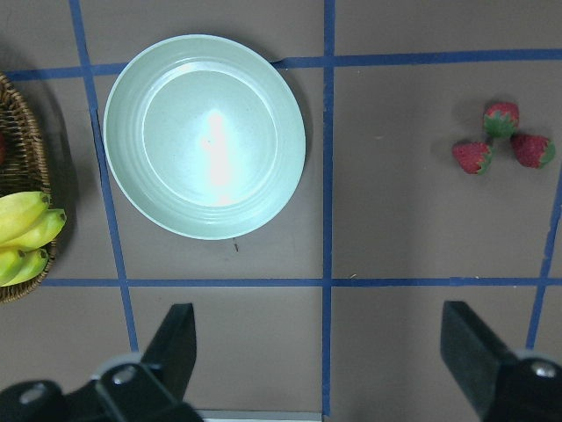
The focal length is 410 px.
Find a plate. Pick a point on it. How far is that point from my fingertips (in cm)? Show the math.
Where the fingertips would meet: at (317, 309), depth ~ 15.9 cm
Plate: at (204, 127), depth ~ 41.0 cm
Forward = object depth - fingertip depth = 41.0 - 15.9 = 25.1 cm
Right of the fingertips ~ -9.5 cm
Down from the fingertips ~ -12.0 cm
Distance = sqrt(forward**2 + right**2 + down**2) = sqrt(25.1**2 + (-9.5)**2 + (-12.0)**2) = 29.4 cm
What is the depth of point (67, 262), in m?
0.477
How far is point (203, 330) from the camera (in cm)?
49.9
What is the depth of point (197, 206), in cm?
43.3
